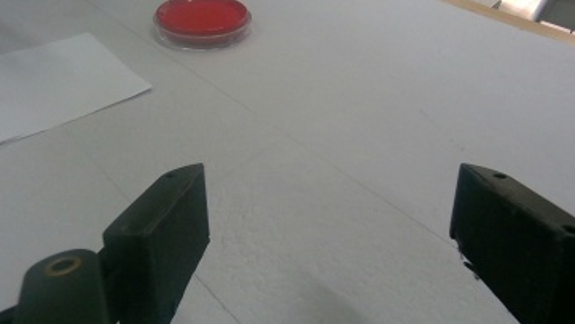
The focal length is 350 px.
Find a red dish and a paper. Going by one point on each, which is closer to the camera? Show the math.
Red dish: pixel (201, 21), depth ≈ 28.1 cm
Paper: pixel (32, 88), depth ≈ 22.3 cm
Depths: 22.3 < 28.1
Closer: paper
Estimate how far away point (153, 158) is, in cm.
18.8
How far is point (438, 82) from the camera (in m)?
0.265
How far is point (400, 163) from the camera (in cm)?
19.9
